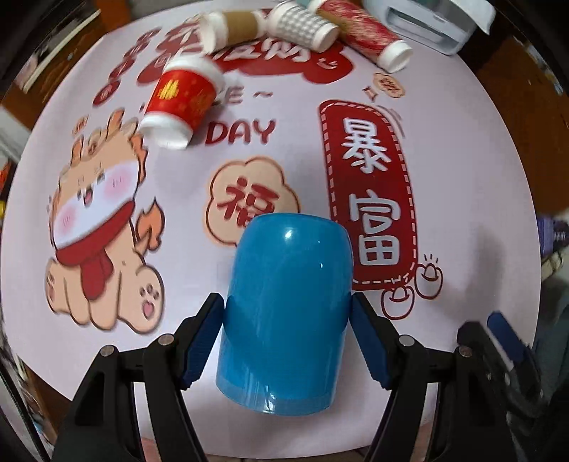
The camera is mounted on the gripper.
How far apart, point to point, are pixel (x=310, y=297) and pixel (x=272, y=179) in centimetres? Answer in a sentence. The distance separating pixel (x=310, y=297) and pixel (x=272, y=179) is roughly 13 cm.
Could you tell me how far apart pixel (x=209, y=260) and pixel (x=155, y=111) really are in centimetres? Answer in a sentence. The direct distance between pixel (x=209, y=260) and pixel (x=155, y=111) works out to 14 cm.
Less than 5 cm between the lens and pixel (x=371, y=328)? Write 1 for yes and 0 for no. 0
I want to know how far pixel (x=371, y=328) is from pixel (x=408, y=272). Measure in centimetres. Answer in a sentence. Measured in 3D, the distance from pixel (x=371, y=328) to pixel (x=408, y=272) is 14 cm.
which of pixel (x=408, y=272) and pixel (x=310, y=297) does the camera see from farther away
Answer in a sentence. Looking at pixel (x=408, y=272) and pixel (x=310, y=297), the one further back is pixel (x=408, y=272).
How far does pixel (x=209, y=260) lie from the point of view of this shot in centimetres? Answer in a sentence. The depth of pixel (x=209, y=260) is 18 cm.
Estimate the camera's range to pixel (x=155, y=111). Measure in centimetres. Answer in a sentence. Pixel (x=155, y=111) is at a depth of 14 cm.
